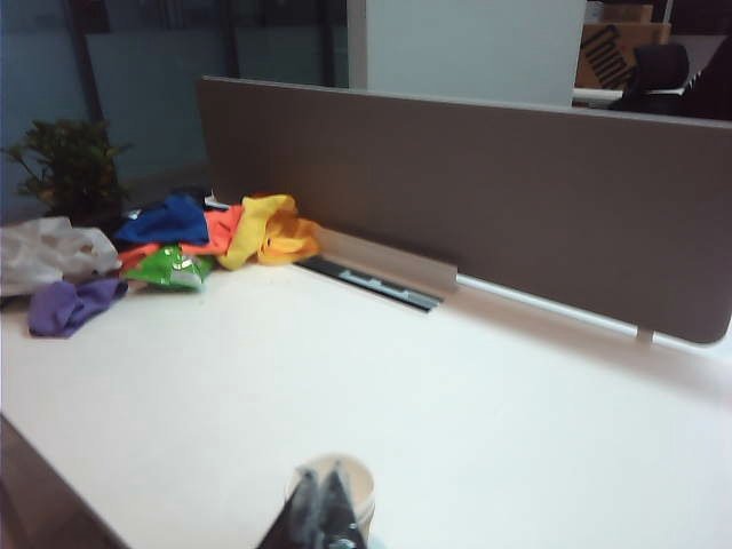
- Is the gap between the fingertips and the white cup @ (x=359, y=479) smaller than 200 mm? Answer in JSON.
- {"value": false}
